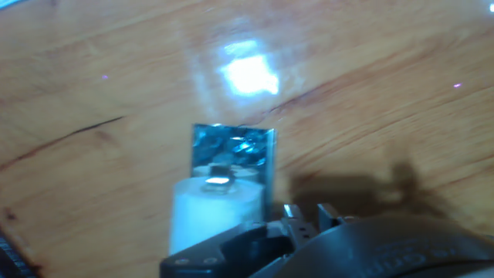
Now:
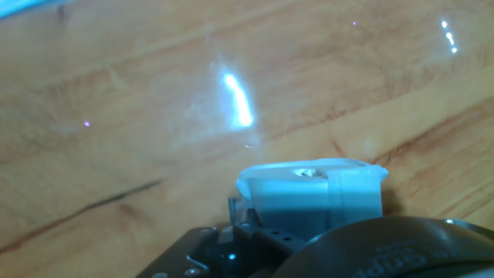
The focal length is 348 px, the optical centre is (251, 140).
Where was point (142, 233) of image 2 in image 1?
[110, 152]
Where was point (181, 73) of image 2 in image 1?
[136, 44]
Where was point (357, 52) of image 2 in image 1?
[261, 32]
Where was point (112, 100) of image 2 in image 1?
[89, 61]
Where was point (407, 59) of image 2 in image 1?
[297, 38]
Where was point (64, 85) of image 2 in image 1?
[58, 49]
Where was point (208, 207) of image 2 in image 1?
[153, 137]
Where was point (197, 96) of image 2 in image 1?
[147, 60]
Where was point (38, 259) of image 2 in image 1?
[44, 165]
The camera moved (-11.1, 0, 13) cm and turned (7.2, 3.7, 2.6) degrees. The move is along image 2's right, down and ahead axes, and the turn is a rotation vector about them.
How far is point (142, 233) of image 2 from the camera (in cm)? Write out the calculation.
In image 1: (110, 152)
Lens distortion: small
With the camera's turn undone = (110, 152) rotated by (-7.2, -3.7, -2.6) degrees = (83, 204)
Shift in x = 83 - 142 = -59 px
Pixels from centre = 83 - 251 = -168 px
Depth = (focal length * move right - pixels from centre * move ahead) / shift = (348 * (-11.1) - (-168) * 13) / (-59) = (-3862.8 - (-2184)) / (-59) = -1678.8 / (-59) = 28.5 cm
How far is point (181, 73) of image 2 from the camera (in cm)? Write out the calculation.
In image 1: (136, 44)
Lens distortion: small
With the camera's turn undone = (136, 44) rotated by (-7.2, -3.7, -2.6) degrees = (111, 94)
Shift in x = 111 - 181 = -70 px
Pixels from centre = 111 - 251 = -140 px
Depth = (focal length * move right - pixels from centre * move ahead) / shift = (348 * (-11.1) - (-140) * 13) / (-70) = (-3862.8 - (-1820)) / (-70) = -2042.8 / (-70) = 29.2 cm
